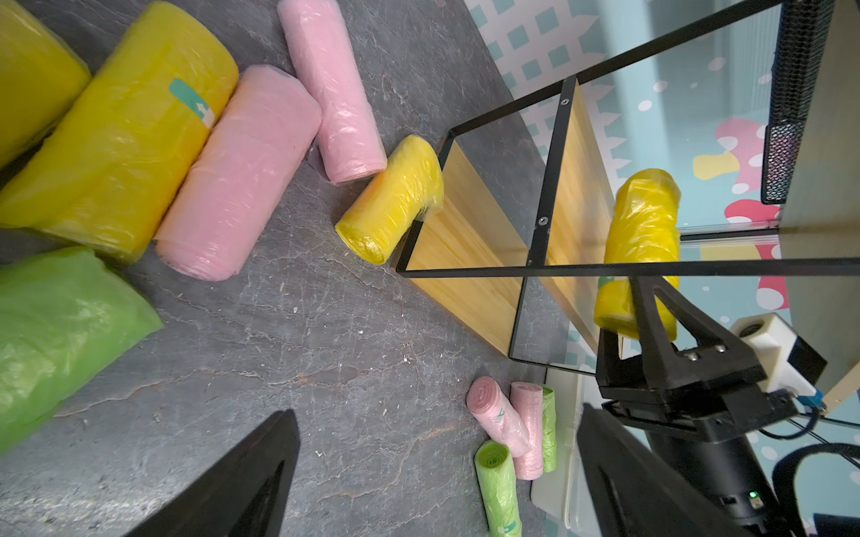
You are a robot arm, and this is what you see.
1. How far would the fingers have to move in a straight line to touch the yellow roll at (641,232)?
23.4 cm
